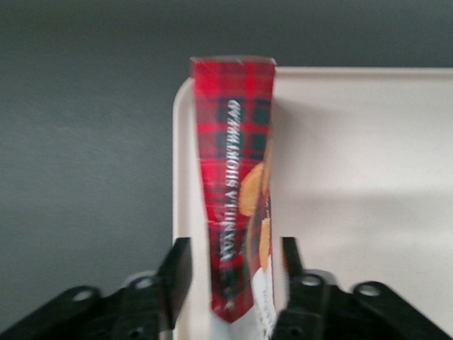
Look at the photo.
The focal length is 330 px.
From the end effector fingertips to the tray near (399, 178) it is 16.7 cm.
